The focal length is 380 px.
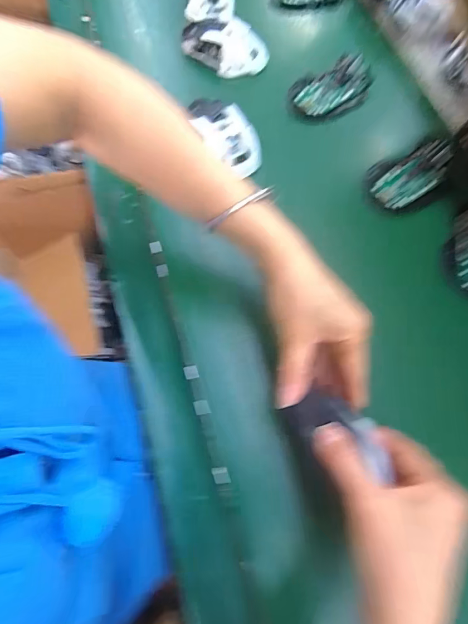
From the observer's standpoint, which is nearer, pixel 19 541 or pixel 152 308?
pixel 19 541

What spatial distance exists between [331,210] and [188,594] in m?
0.54

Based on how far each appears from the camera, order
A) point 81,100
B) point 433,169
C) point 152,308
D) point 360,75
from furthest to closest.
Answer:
point 360,75
point 433,169
point 152,308
point 81,100

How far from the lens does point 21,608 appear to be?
0.662 ft

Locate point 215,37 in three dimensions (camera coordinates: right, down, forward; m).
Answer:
(-0.023, -0.345, 0.474)

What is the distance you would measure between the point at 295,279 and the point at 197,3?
47.6cm

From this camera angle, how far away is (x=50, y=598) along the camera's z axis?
0.22m

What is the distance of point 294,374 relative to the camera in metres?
0.28

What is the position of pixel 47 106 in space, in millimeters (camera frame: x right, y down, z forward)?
(-129, -141, 260)

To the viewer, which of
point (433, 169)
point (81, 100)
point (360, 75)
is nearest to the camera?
point (81, 100)

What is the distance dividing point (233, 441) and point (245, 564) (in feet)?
0.30

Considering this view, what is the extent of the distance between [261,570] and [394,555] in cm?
13.4

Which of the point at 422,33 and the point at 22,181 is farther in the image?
the point at 22,181

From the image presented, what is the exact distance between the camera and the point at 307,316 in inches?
10.99

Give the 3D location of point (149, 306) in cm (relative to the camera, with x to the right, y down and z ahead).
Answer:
(-8.6, -0.5, 38.4)

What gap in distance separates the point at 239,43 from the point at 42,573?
57.3 centimetres

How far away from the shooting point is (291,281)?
280 mm

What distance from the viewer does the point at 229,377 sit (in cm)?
35.9

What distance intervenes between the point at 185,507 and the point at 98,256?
822 millimetres

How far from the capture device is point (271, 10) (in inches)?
21.95

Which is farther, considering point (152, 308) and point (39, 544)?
point (152, 308)

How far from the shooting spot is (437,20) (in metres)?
0.50

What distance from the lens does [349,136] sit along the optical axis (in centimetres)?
57.3
